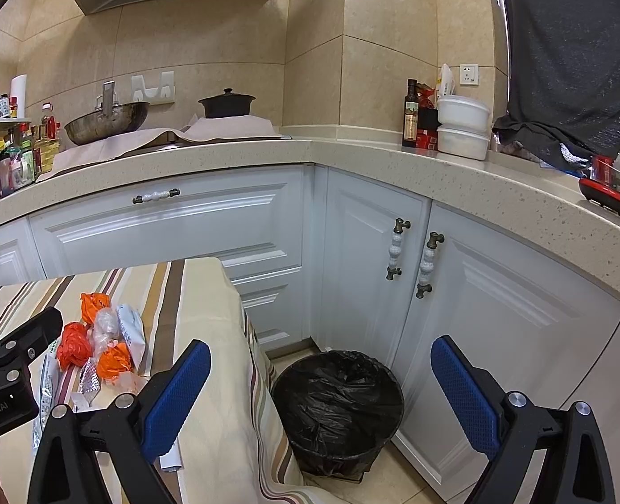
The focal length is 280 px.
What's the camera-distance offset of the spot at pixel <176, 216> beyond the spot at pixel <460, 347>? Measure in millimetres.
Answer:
234mm
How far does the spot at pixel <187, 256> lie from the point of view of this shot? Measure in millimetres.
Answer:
667mm
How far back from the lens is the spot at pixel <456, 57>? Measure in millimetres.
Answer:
736mm
